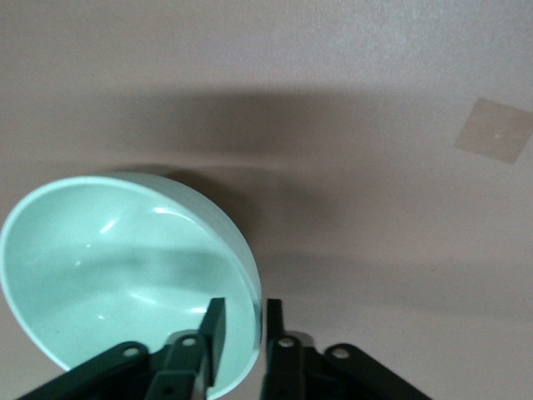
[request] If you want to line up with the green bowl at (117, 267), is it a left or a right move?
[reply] Left
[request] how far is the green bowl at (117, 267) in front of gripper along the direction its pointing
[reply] Approximately 1.5 inches
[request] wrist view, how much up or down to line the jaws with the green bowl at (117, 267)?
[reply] 0.6 inches up
